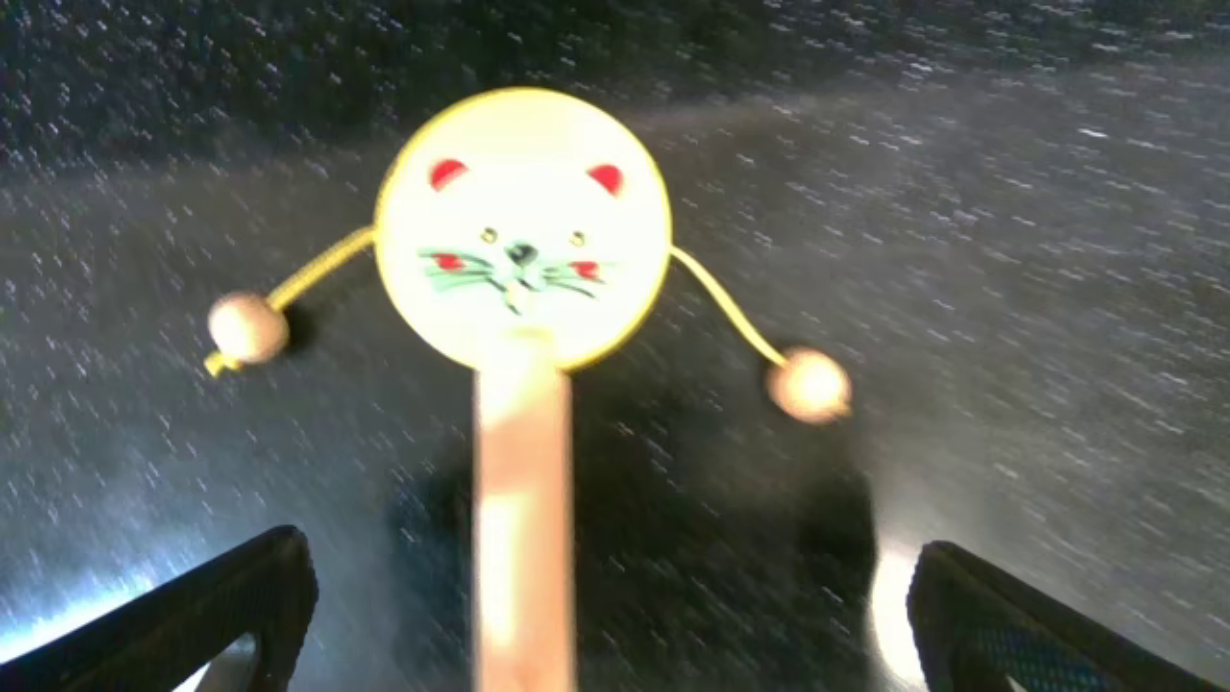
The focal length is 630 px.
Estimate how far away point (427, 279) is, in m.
0.113
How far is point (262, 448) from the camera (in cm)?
12.3
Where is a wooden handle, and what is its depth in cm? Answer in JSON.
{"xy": [523, 396], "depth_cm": 10.8}
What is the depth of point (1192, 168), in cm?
11.5
